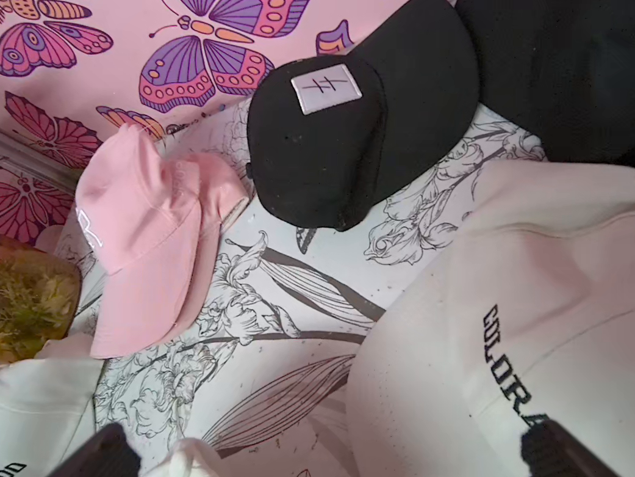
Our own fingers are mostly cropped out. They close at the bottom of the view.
(1) Which direction, left or right, aligns the end effector with the pink cap near (139, 215)?
Solution: left
(2) After a 0.19 m push forward along its pointing axis, is the end effector still shy of the pink cap near (139, 215)? Return a boolean.
Solution: true
